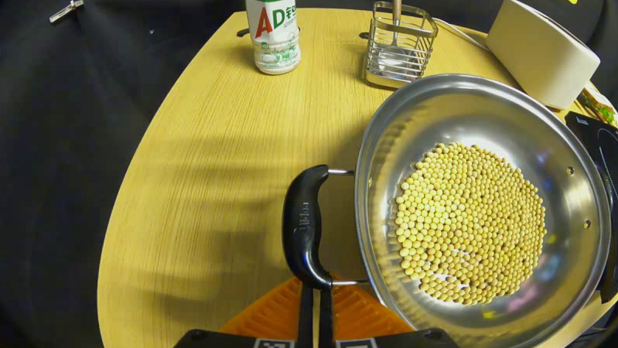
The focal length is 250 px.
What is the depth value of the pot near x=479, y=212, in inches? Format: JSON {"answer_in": 7.6}
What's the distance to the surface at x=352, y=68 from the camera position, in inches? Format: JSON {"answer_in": 12.3}
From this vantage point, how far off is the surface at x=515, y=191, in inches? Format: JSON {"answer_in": 7.8}
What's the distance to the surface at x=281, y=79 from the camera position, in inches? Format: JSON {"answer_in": 11.8}
